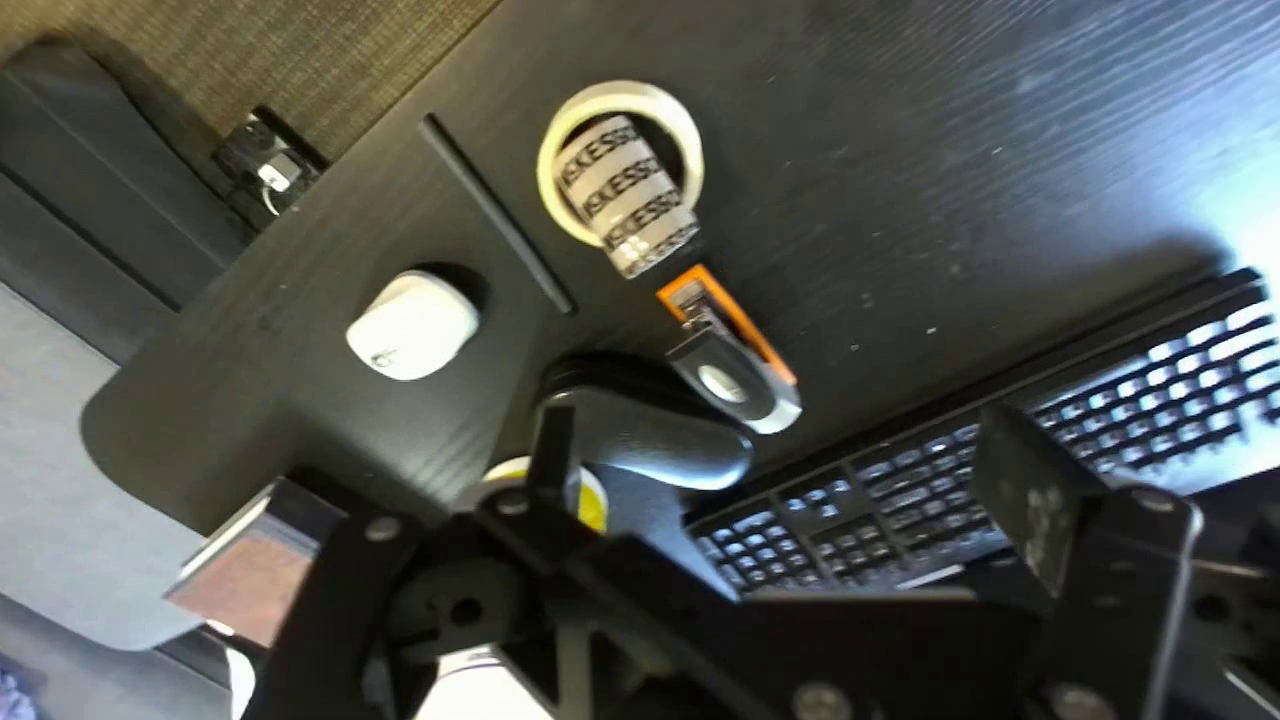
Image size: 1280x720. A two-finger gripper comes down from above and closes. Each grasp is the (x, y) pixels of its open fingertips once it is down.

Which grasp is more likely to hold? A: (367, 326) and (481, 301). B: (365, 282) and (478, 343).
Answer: B

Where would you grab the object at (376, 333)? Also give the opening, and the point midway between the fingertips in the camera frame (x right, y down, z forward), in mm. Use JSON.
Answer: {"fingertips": [[367, 281], [468, 353]], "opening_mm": 83, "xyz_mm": [-154, -30, 503]}

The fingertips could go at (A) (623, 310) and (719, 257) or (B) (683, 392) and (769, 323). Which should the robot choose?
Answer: B

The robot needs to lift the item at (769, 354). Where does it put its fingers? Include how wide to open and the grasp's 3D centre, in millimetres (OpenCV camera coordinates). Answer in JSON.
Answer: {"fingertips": [[682, 388], [778, 334]], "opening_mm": 79, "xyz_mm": [59, 0, 508]}

